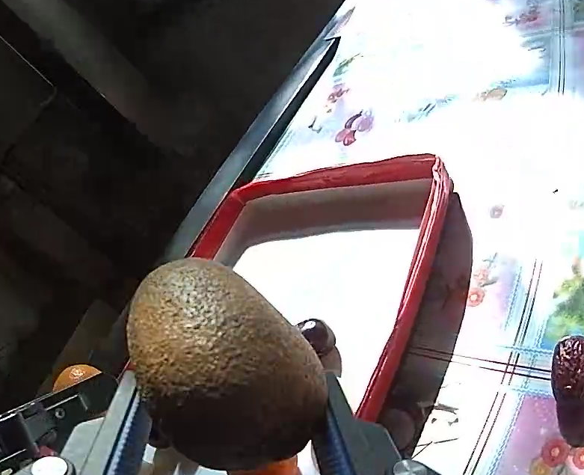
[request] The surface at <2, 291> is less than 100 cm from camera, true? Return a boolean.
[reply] False
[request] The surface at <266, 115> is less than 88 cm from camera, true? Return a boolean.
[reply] True
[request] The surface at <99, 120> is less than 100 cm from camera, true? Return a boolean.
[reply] False
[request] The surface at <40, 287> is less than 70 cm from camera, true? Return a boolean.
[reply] False
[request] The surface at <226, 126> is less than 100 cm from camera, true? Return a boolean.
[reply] False
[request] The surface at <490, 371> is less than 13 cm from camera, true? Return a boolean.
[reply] False
